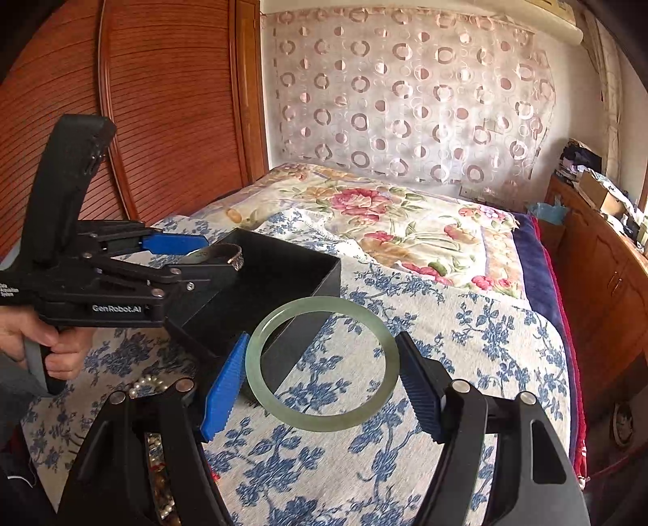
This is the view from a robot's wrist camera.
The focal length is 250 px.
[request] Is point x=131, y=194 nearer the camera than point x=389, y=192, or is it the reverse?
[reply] point x=131, y=194
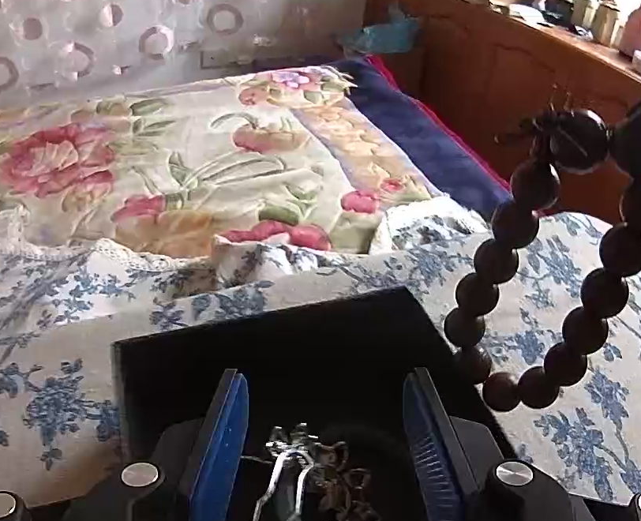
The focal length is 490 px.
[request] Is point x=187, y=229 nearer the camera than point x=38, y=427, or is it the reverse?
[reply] point x=38, y=427
